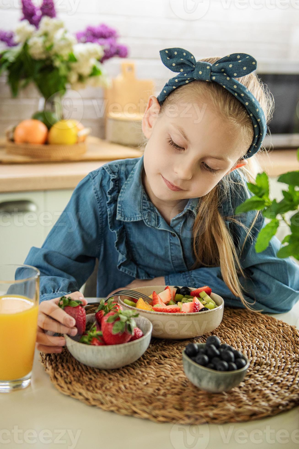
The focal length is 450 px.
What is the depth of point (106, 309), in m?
0.752
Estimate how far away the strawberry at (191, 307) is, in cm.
80.6
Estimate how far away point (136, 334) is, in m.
0.710
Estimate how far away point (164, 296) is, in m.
0.879
